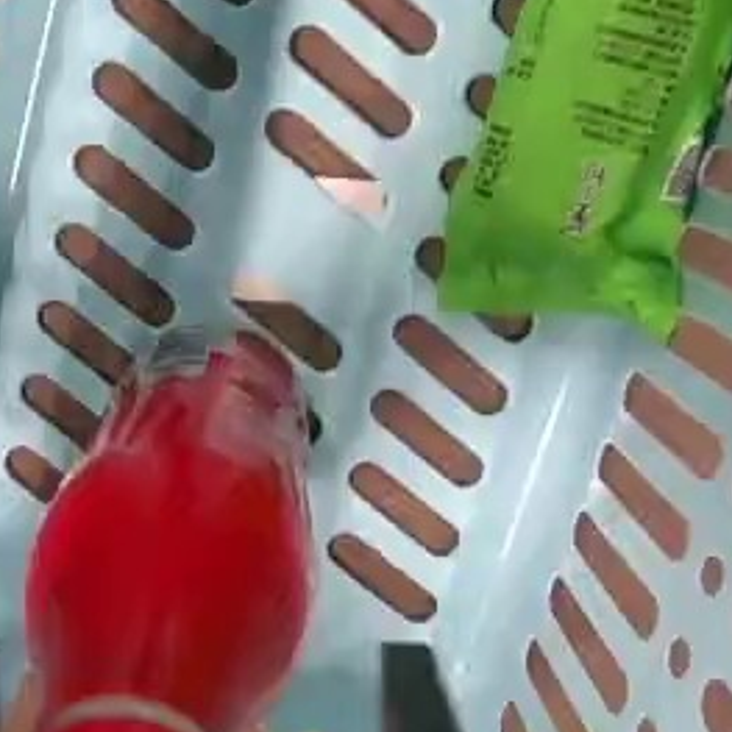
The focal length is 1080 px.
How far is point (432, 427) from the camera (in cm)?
29.7
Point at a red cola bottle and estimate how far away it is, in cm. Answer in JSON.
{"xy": [168, 608], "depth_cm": 15.4}
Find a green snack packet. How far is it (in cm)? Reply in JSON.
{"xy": [624, 62], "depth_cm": 22.9}
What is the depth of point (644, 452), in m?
0.26
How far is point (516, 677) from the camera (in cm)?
29.3
